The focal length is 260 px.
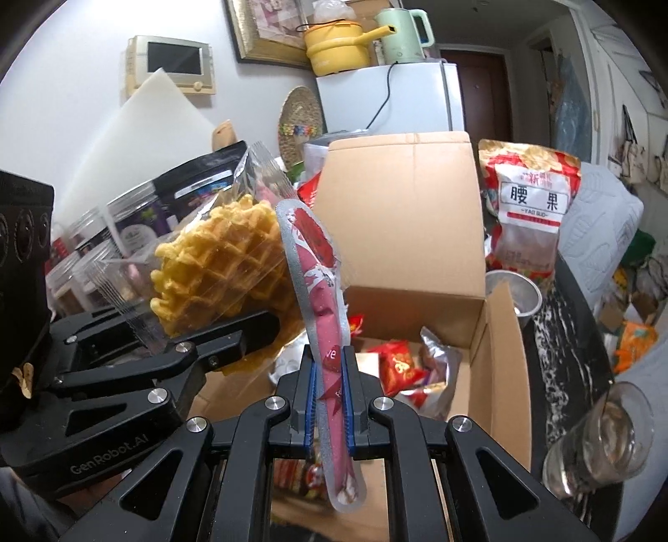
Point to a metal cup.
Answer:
[514,292]

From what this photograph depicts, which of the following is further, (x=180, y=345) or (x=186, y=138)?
(x=186, y=138)

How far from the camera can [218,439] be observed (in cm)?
6.3

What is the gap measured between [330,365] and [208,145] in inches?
21.42

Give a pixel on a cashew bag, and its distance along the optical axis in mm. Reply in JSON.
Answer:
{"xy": [530, 209], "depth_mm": 266}

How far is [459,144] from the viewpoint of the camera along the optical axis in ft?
0.97

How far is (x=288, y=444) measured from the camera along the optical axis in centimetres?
6.5

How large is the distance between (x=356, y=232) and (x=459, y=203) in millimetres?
136

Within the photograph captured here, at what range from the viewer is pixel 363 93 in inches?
28.08

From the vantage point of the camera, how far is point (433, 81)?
0.61 m

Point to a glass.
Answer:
[601,442]

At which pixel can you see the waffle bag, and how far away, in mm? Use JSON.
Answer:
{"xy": [221, 267], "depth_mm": 104}

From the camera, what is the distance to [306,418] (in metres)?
0.07

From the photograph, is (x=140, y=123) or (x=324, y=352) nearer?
(x=324, y=352)

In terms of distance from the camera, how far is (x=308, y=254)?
0.355 feet

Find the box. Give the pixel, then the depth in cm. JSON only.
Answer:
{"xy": [409, 217], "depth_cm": 29.5}

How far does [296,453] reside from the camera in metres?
0.07

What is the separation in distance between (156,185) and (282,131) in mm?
315

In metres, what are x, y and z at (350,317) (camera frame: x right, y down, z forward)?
(0.027, 0.040, 0.312)

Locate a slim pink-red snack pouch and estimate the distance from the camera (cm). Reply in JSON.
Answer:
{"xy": [324, 309], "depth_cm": 10.5}

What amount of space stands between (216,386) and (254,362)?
12.7 cm

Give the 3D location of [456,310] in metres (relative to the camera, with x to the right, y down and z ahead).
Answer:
(0.141, 0.029, 0.260)

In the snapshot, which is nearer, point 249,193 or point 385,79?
point 249,193
